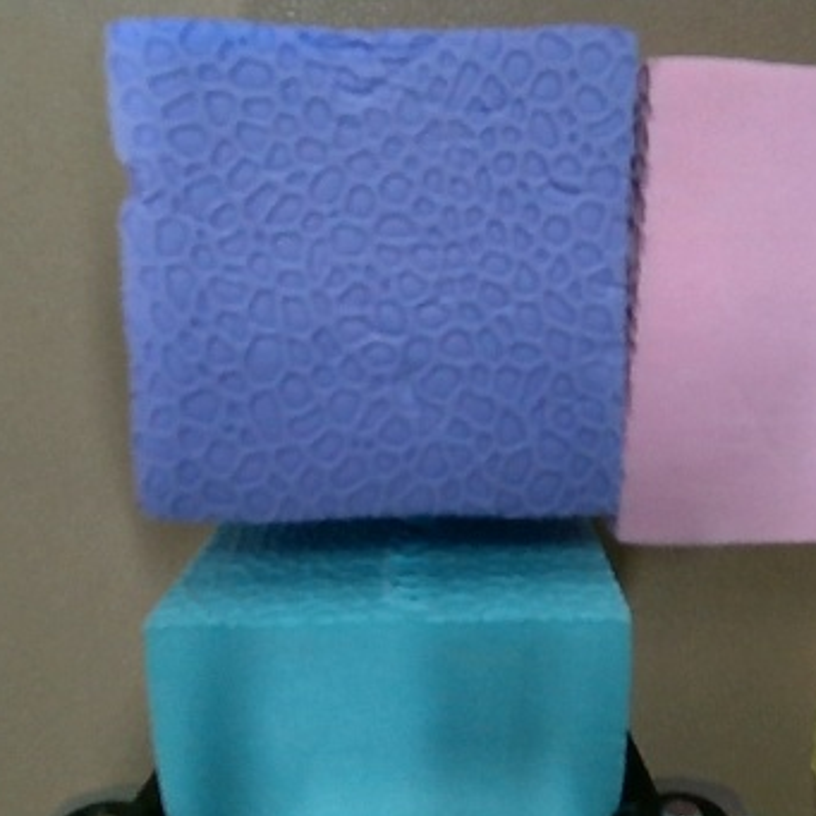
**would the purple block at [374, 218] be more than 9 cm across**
No

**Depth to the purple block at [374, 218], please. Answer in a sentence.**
The z-distance from the camera to the purple block at [374, 218] is 10.7 cm.

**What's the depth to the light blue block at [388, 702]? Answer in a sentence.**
The camera sees the light blue block at [388, 702] at a depth of 11.3 cm.

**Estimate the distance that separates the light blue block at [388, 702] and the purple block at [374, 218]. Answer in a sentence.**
The estimated distance from the purple block at [374, 218] to the light blue block at [388, 702] is 5.8 cm.

